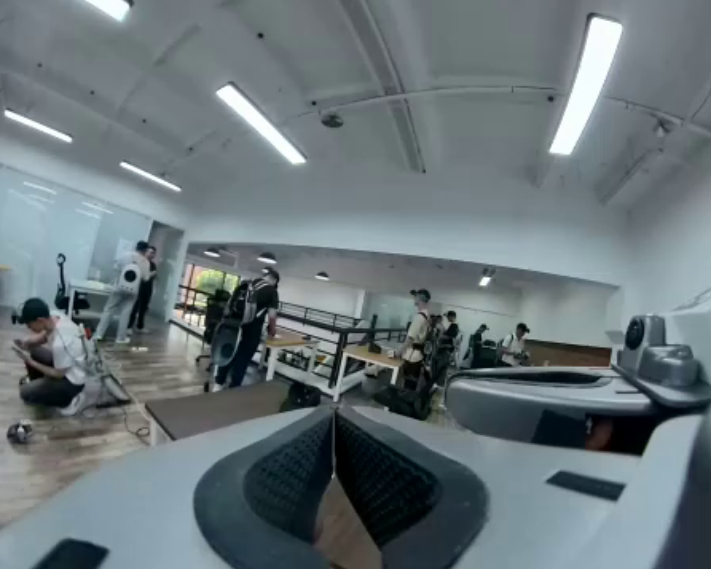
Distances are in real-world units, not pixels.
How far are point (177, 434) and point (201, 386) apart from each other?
227.0cm

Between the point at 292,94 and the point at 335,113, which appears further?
the point at 292,94

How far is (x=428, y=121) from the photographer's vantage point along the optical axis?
2331 millimetres

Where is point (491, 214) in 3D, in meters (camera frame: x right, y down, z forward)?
(1.743, -0.891, 2.836)

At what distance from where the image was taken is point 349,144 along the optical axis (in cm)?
321.1

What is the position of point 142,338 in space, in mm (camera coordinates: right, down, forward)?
(-3599, 923, 3154)

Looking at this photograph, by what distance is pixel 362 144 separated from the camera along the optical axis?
317.0cm

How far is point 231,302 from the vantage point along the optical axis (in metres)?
2.323

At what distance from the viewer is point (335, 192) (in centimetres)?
371.6

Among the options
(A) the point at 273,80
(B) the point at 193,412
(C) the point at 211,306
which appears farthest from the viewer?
(C) the point at 211,306

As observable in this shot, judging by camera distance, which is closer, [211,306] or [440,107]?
[440,107]

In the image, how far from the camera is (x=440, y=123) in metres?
2.460

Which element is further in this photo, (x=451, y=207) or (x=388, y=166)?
(x=388, y=166)

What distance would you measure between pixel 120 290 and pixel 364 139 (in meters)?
4.132

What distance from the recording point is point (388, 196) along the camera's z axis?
3.383 m

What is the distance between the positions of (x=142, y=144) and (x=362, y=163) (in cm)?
422.5

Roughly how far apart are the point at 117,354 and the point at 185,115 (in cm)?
365.0

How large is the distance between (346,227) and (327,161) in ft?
4.094

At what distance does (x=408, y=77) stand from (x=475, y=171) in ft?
5.449

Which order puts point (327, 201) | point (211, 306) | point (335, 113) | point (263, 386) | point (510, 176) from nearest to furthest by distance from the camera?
point (263, 386), point (335, 113), point (510, 176), point (211, 306), point (327, 201)

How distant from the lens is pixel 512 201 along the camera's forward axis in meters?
2.757

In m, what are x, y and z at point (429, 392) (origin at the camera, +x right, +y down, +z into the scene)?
(0.774, 1.108, 2.317)

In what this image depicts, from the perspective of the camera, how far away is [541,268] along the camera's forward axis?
2.518 meters
